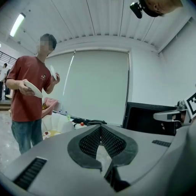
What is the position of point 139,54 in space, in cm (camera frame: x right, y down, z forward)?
(101.1, -107.6, 103.2)

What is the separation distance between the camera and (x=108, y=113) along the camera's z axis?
128.1 centimetres

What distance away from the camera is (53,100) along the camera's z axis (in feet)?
4.50

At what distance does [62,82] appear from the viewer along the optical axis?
1.49m

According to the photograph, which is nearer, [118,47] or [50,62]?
[118,47]

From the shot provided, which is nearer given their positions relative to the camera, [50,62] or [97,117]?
[97,117]

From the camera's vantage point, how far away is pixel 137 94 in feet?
3.28

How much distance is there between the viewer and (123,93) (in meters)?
1.25

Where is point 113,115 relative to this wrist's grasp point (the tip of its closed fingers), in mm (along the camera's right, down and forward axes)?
(337, 347, 1152)

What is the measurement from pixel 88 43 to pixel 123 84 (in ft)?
4.99

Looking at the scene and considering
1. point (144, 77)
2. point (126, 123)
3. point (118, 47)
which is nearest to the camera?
point (126, 123)

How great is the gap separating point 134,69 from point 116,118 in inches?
45.23

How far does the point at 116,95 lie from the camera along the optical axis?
1.27 m

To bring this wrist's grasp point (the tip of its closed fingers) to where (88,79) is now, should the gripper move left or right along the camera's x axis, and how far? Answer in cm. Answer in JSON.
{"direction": "left", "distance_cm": 24.5}

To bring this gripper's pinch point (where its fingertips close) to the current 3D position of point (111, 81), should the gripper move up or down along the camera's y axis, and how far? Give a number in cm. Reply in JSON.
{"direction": "up", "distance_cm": 43.1}

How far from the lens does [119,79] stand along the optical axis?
4.189ft

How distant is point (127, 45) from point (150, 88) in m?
1.25

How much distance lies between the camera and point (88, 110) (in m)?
1.34

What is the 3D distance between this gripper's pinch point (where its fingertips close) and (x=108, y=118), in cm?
125.9

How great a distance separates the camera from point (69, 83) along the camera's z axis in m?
1.45

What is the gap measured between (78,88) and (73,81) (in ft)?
0.82

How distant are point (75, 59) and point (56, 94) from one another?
1.15 metres

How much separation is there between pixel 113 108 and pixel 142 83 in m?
0.83

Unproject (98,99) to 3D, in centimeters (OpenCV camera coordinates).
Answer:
(0.4, 3.9, 132.5)

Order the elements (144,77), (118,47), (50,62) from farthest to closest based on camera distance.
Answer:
1. (50,62)
2. (118,47)
3. (144,77)

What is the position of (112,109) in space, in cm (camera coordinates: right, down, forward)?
(31.4, 26.5, 127.3)

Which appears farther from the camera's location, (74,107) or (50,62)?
(50,62)
